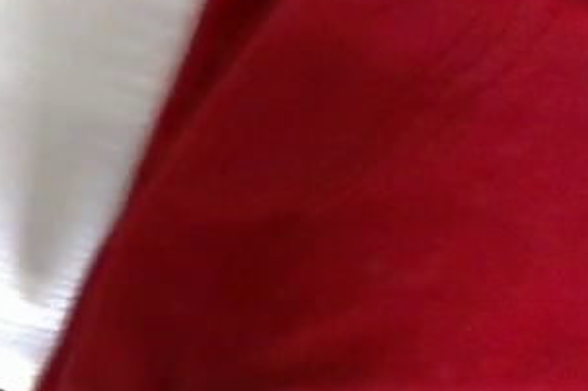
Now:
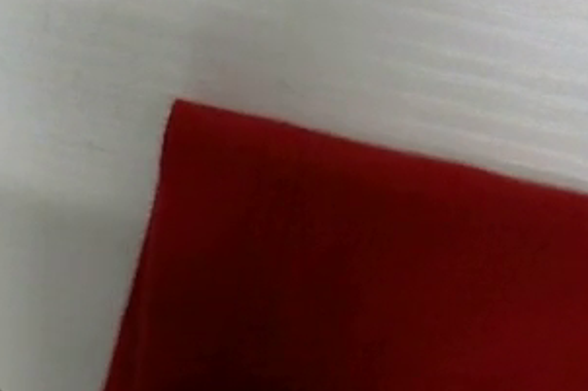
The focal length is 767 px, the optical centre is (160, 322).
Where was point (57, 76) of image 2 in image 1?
out of view
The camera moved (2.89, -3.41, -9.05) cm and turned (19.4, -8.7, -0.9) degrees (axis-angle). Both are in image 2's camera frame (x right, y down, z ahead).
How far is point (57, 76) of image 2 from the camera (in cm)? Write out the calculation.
Same point in image 1: out of view, so can't triangulate
Estimated depth ≈ 14.4 cm
